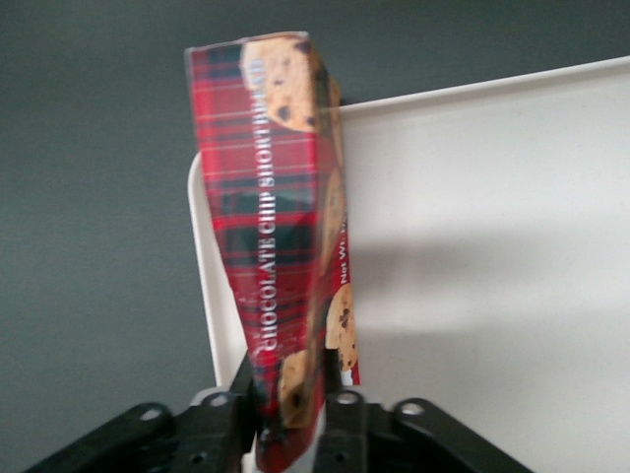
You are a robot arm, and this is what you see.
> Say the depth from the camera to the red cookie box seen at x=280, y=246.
The red cookie box seen at x=280, y=246 sits about 11.0 cm away.
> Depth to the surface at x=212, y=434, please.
The surface at x=212, y=434 sits about 9.3 cm away.
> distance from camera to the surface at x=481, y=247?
Around 21.2 cm.
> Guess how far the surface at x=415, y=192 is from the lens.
Somewhere near 21.5 cm.
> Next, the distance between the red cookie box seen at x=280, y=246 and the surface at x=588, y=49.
19.9 cm
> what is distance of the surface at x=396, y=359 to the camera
Depth: 22.5 cm.
